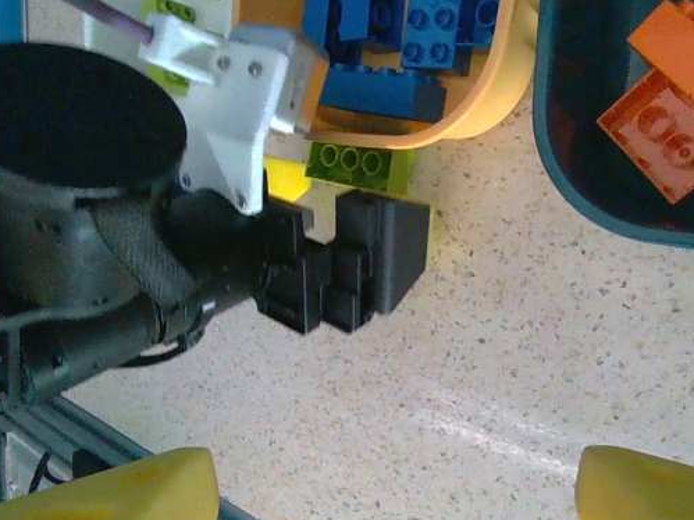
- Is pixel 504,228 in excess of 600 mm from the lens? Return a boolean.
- false
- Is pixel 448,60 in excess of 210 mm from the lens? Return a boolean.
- true
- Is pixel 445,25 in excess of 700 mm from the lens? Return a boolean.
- false
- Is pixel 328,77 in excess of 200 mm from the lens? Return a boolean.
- true
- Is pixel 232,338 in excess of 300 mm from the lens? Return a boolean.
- true
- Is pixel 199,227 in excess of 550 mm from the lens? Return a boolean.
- false
